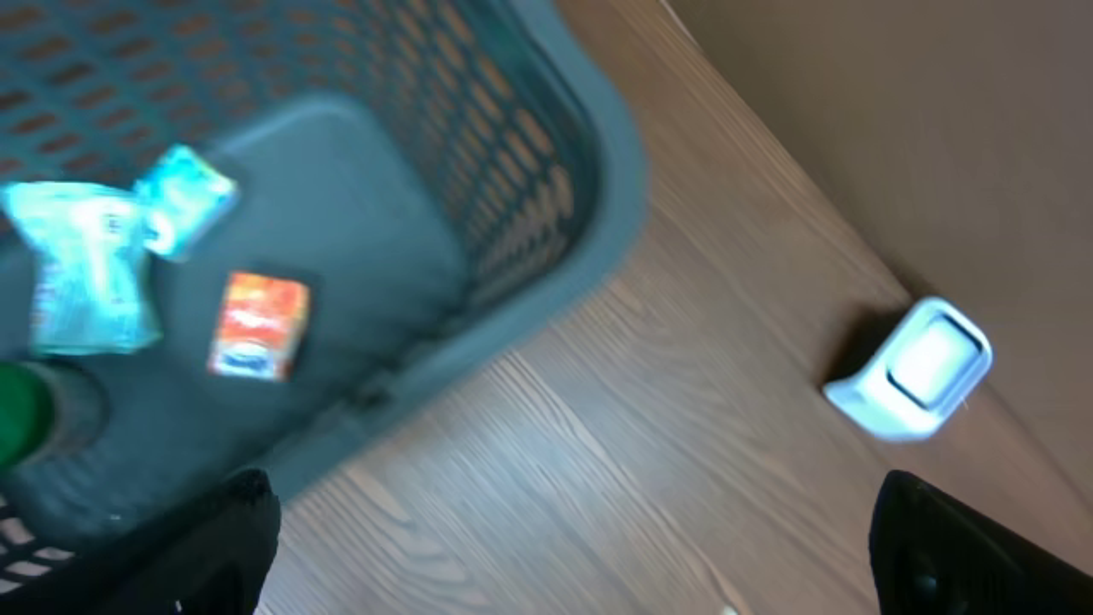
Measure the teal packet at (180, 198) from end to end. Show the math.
Actual span ≈ 6.4 cm
Edge pixels: (148, 234), (209, 166)
Span in the image = √((209 - 148)² + (234 - 166)²) = 91 px
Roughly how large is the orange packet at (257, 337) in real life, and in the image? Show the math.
Actual span ≈ 7.2 cm
Edge pixels: (248, 376), (272, 279)
Span in the image = √((272 - 248)² + (376 - 279)²) = 100 px
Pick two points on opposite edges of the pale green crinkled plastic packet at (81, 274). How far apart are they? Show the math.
Actual span ≈ 11.6 cm
Edge pixels: (72, 182), (89, 352)
Span in the image = √((89 - 72)² + (352 - 182)²) = 171 px
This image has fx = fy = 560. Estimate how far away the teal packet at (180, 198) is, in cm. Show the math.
Distance from the camera = focal length × actual span / span in the image = 560 × 6.4 / 91 = 39.4 cm
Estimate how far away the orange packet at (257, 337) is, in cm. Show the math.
Distance from the camera = focal length × actual span / span in the image = 560 × 7.2 / 100 = 40.3 cm
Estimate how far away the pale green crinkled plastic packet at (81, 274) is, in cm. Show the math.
Distance from the camera = focal length × actual span / span in the image = 560 × 11.6 / 171 = 38.0 cm
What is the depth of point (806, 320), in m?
0.588
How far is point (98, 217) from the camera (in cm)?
37.6
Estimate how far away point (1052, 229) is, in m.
0.473
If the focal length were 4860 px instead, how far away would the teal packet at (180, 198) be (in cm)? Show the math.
Distance from the camera = focal length × actual span / span in the image = 4860 × 6.4 / 91 = 341.8 cm
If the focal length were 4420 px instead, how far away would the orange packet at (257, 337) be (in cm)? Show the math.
Distance from the camera = focal length × actual span / span in the image = 4420 × 7.2 / 100 = 318.2 cm
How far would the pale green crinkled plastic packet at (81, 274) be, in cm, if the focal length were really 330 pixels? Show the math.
Distance from the camera = focal length × actual span / span in the image = 330 × 11.6 / 171 = 22.4 cm
